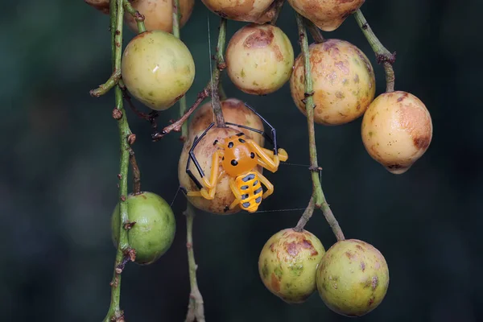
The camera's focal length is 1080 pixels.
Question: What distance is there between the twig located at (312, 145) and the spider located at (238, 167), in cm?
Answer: Estimated: 2.3 centimeters.

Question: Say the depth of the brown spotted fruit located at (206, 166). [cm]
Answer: The camera is 31.6 centimeters from the brown spotted fruit located at (206, 166).

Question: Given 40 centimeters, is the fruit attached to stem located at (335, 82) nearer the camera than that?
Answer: Yes.

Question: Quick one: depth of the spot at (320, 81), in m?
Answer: Around 0.316 meters.

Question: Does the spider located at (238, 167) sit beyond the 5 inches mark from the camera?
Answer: Yes.

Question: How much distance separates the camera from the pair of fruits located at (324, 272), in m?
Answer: Looks like 0.310 meters.

